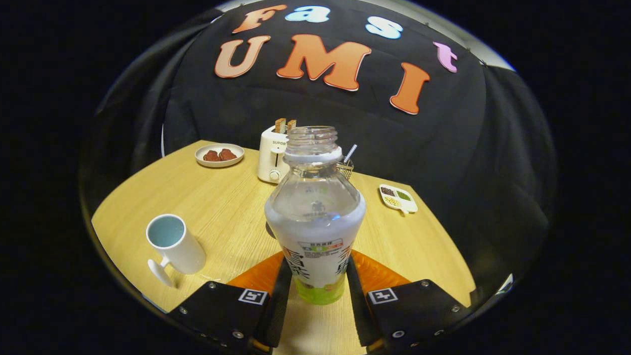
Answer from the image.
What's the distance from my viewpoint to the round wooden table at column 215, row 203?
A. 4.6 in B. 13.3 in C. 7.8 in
B

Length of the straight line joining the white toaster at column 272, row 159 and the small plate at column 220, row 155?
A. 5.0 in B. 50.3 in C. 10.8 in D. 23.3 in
C

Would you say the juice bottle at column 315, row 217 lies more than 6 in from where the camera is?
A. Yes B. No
B

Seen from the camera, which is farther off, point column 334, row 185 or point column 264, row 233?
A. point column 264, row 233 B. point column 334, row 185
A

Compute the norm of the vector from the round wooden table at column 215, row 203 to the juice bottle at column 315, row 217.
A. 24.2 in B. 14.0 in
B

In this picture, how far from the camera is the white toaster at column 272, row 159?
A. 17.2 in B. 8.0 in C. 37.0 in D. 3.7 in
A

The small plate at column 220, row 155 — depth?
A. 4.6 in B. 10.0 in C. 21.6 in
C

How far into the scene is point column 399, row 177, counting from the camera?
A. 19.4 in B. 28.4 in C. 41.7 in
B

